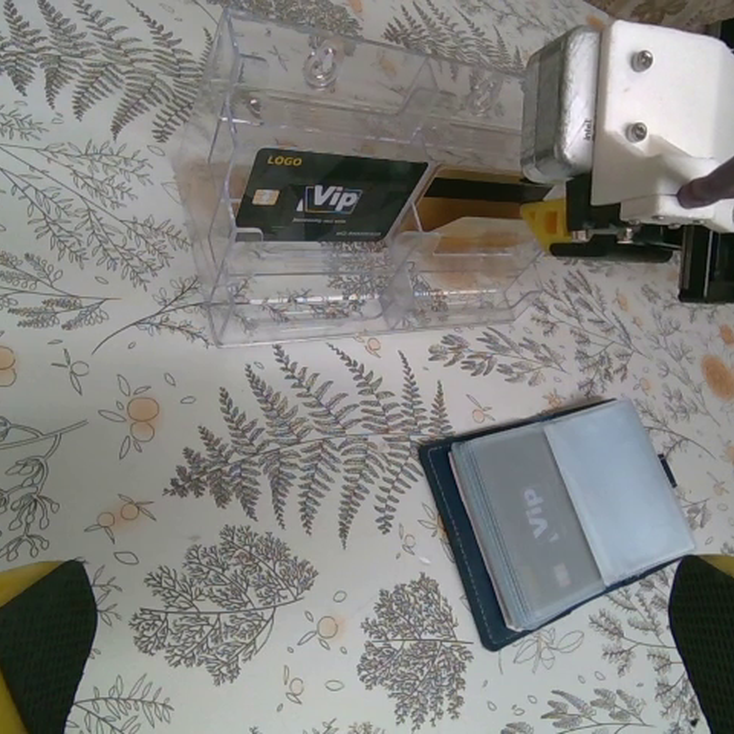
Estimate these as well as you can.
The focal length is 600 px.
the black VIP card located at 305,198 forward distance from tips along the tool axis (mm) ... 209
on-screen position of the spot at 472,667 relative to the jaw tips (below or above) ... below
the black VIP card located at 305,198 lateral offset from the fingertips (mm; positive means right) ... -32
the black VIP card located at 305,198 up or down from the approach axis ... up
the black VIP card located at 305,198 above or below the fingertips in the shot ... above
